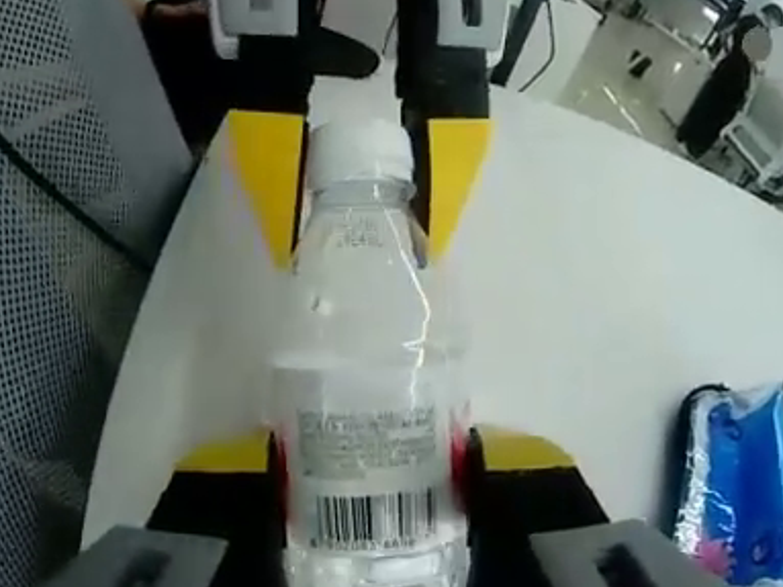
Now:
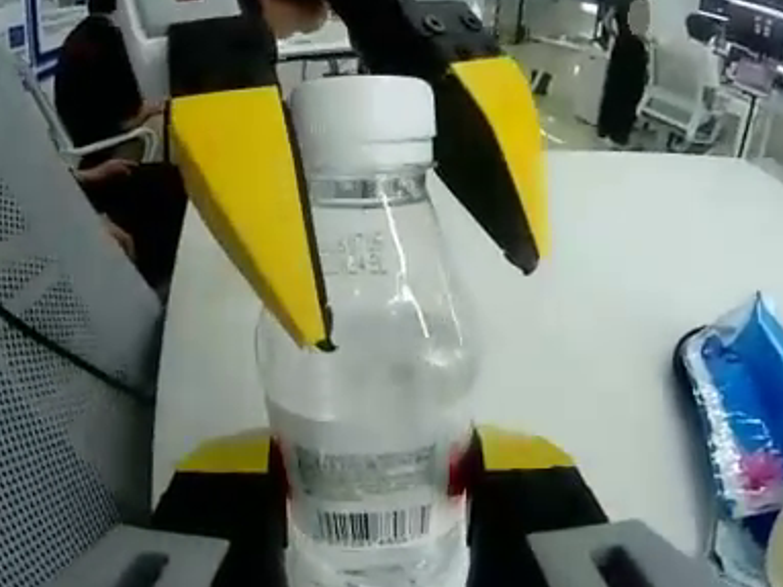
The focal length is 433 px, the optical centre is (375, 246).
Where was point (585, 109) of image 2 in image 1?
[672, 107]
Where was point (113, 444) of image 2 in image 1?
[96, 305]
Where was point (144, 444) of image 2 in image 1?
[128, 303]
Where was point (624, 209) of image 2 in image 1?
[687, 228]
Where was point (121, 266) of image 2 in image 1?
[160, 112]
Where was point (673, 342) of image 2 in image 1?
[688, 387]
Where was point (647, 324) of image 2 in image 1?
[669, 357]
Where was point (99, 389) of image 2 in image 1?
[95, 246]
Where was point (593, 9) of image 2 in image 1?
[714, 17]
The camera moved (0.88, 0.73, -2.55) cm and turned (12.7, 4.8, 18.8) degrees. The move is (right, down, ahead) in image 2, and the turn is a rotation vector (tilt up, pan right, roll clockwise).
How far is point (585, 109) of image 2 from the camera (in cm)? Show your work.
In image 1: (672, 107)
Lens distortion: too large to triangulate
Estimated depth ≈ 393.3 cm
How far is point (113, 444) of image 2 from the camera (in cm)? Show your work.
In image 1: (96, 305)
Lens distortion: too large to triangulate
Estimated depth ≈ 18.0 cm
